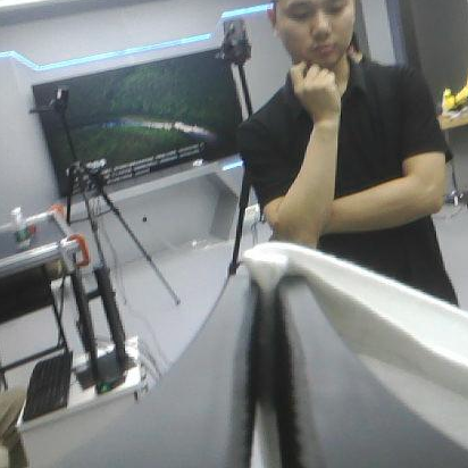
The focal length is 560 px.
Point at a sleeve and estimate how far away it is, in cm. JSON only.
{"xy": [268, 172], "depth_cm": 116.2}
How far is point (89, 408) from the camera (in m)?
1.909
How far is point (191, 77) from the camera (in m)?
5.063
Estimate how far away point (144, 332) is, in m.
3.689
